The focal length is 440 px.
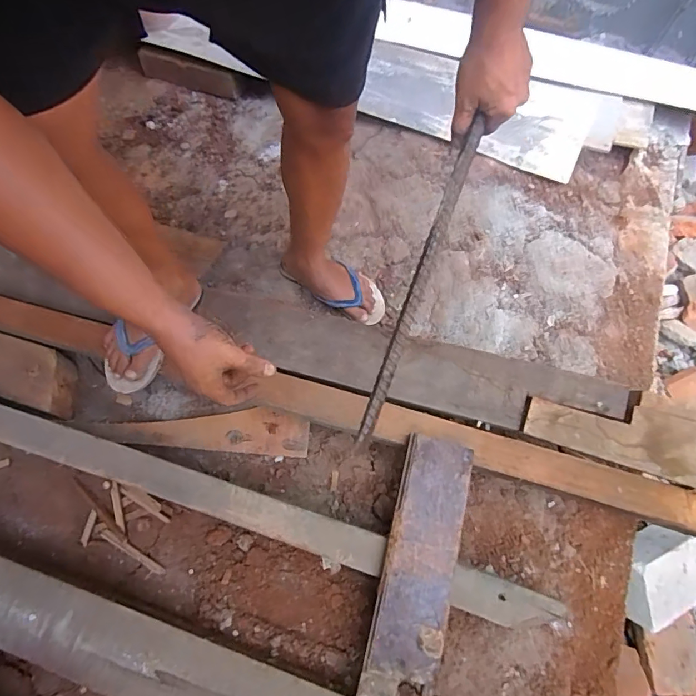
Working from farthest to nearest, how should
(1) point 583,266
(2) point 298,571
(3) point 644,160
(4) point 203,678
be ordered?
(3) point 644,160, (1) point 583,266, (2) point 298,571, (4) point 203,678

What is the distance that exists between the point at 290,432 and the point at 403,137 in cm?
87.0

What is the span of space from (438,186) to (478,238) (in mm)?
184

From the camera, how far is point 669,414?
707mm

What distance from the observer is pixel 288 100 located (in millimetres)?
619

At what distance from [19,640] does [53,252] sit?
68.9 cm

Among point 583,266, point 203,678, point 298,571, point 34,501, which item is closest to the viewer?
point 203,678

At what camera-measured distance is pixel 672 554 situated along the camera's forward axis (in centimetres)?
94.8

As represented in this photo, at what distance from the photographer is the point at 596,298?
3.357 ft

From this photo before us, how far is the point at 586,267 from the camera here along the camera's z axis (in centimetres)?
105.0

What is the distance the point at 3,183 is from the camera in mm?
329

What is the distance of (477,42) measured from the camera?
1.512 feet

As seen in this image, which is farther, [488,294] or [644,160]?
[644,160]

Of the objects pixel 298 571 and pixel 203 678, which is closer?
pixel 203 678

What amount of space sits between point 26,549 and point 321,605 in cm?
59.8

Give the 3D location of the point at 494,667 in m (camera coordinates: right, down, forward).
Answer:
(0.250, 0.545, 0.758)

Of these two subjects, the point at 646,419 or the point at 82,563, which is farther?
the point at 82,563

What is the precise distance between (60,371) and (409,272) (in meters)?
0.821

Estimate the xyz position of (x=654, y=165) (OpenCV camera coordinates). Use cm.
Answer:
(86.0, -51.2, 125.0)

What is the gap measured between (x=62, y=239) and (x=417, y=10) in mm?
1395

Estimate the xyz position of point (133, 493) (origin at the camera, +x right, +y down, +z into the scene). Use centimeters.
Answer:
(-42.2, 28.8, 87.6)

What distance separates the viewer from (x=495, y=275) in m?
1.052

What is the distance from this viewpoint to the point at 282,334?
34.12 inches
